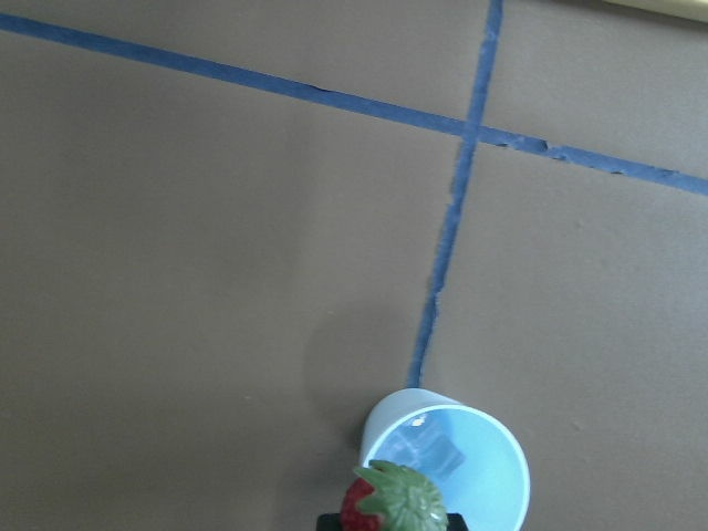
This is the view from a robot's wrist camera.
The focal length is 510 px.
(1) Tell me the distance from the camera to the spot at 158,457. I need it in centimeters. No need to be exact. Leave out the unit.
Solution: 30
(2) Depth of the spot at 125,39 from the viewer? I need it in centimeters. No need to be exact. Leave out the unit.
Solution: 31
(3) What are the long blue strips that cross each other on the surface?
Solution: They look like strips of blue tape.
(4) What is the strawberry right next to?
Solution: The strawberry is right next to the white cup, in front of its rim.
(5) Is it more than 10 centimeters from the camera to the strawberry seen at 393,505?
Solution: Yep
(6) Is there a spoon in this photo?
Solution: No, there is no spoon in view.
